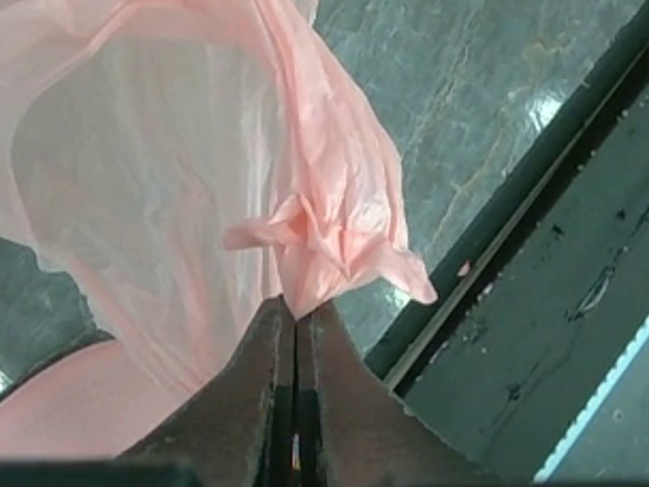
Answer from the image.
Can you estimate how far pixel x=466, y=248 is from pixel x=325, y=1 in metres? Just the number.
=> 0.158
What is the depth value of pixel x=327, y=37 in metres? Just the number.
=> 0.375
quick q: pixel x=325, y=1 under 0.7 m from the cam? Answer yes or no.
=> yes
Estimate the true distance between pixel x=20, y=214 and pixel x=60, y=30. Answer in metres. Just the number.
=> 0.067
From the camera's viewpoint, is pixel x=20, y=214 closer in than pixel x=120, y=349? Answer yes or no.
=> yes
Find the distance between pixel x=466, y=248 and the camera. Answer in metres. Just the number.
=> 0.453
Checking: how far is pixel x=60, y=30 from my camera right now in metres? Just the number.
=> 0.269
